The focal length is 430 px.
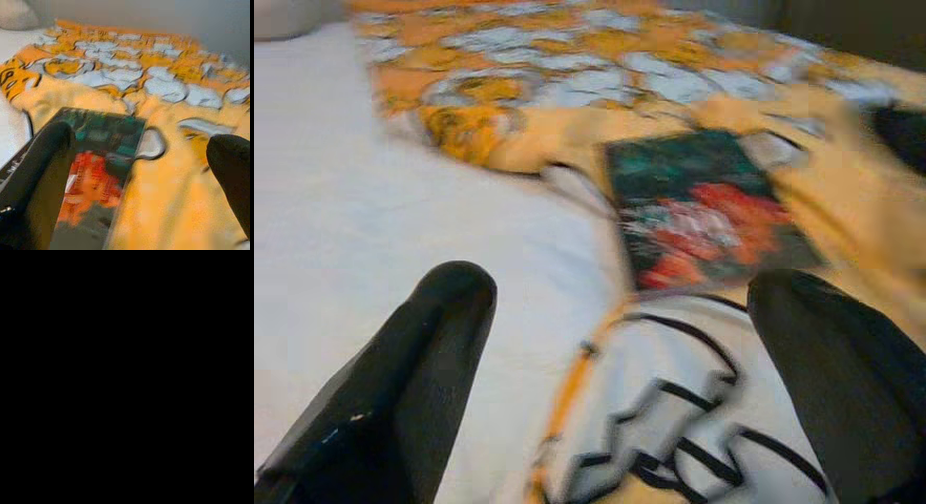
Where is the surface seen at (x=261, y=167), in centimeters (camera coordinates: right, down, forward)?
(-36.3, -9.7, 46.0)

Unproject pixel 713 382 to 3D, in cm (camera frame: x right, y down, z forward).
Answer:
(6.9, 7.3, 24.4)

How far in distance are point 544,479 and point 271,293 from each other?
0.833 ft

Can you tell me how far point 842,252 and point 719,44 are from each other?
2.121 ft

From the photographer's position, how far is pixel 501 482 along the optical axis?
22.2 cm

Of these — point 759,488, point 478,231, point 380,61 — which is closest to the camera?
point 759,488

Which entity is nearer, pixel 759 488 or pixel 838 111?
pixel 759 488

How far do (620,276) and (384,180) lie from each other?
0.919ft

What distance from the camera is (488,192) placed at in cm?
42.0

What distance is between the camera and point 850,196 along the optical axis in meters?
0.331

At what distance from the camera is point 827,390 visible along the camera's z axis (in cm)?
7.5

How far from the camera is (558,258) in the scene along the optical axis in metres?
0.347

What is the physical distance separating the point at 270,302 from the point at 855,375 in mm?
368

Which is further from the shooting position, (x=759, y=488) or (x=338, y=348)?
(x=338, y=348)

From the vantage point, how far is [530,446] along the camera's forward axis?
0.234 m

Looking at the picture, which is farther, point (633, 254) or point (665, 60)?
point (665, 60)

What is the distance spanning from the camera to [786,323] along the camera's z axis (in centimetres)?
8.8

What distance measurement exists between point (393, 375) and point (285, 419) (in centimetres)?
24.6

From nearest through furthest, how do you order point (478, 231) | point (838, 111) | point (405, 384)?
point (405, 384), point (478, 231), point (838, 111)

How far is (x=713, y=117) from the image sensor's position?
44.9 cm

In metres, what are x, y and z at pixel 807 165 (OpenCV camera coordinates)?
(0.180, -0.075, 0.356)

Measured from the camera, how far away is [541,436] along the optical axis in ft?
0.773

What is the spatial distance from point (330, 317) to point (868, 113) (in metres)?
0.621
